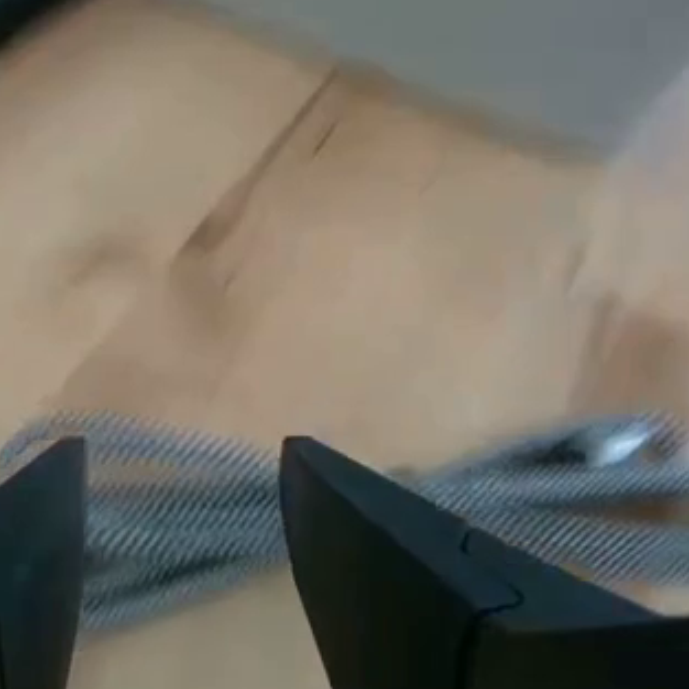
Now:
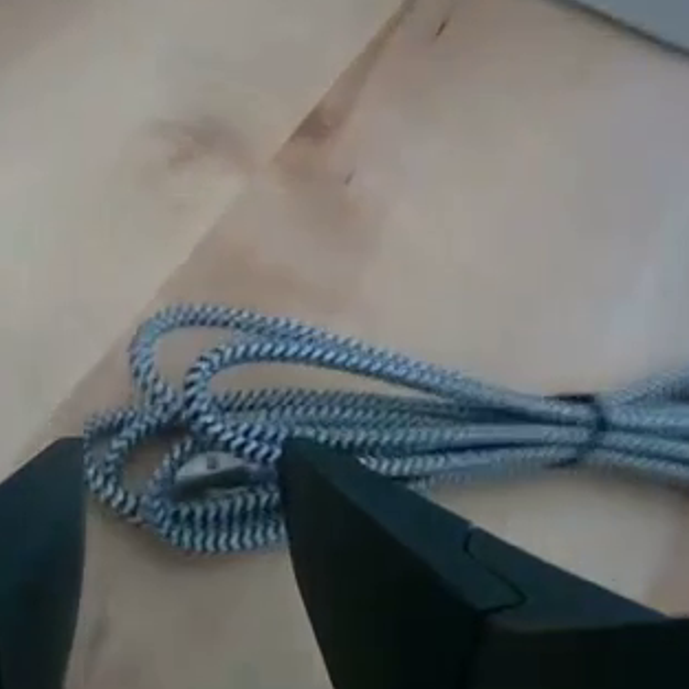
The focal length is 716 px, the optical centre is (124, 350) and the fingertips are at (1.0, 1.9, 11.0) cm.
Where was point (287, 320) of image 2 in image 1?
[154, 420]
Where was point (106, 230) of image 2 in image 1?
[13, 341]
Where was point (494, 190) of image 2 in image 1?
[361, 286]
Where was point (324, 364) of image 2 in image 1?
[183, 458]
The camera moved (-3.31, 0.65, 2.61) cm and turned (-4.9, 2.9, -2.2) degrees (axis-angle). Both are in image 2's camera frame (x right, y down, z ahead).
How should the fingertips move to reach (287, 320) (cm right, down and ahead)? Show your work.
In image 1: (154, 420)
Lens distortion: small
Corrected for the turn = (154, 420) rotated by (4.9, -2.9, 2.2) degrees = (116, 359)
Parallax in x = 116 - 287 = -171 px
Pixels from centre = 116 - 124 = -8 px
Depth = (focal length · move right - pixels from centre · move ahead) / parallax = (716 · (-3.31) - (-8) · 2.61) / (-171) = (-2369.96 - (-20.88)) / (-171) = -2349.08 / (-171) = 13.7 cm
Right of the camera = (x - centre x) · depth / focal length = (287 - 124) · 13.7 / 716 = 3.1 cm
Down from the camera = (y - centre y) · depth / focal length = (320 - 350) · 13.7 / 716 = -0.6 cm
From the fingertips = (right, down, depth) - fingertips = (3.1, -0.6, 13.7) - (1.0, 1.9, 11.0) = (2.1, -2.5, 2.7) cm
Between the fingers? no
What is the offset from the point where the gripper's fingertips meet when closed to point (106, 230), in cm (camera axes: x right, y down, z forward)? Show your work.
In image 1: (13, 341)
Lens distortion: small
Corrected for the turn = (13, 341) rotated by (4.9, -2.9, 2.2) degrees = (-23, 274)
Parallax in x = -23 - 106 = -129 px
Pixels from centre = -23 - 124 = -147 px
Depth = (focal length · move right - pixels from centre · move ahead) / parallax = (716 · (-3.31) - (-147) · 2.61) / (-129) = (-2369.96 - (-383.67)) / (-129) = -1986.29 / (-129) = 15.4 cm
Right of the camera = (x - centre x) · depth / focal length = (106 - 124) · 15.4 / 716 = -0.4 cm
Down from the camera = (y - centre y) · depth / focal length = (230 - 350) · 15.4 / 716 = -2.6 cm
From the fingertips = (right, down, depth) - fingertips = (-0.4, -2.6, 15.4) - (1.0, 1.9, 11.0) = (-1.4, -4.5, 4.4) cm
Between the fingers? no
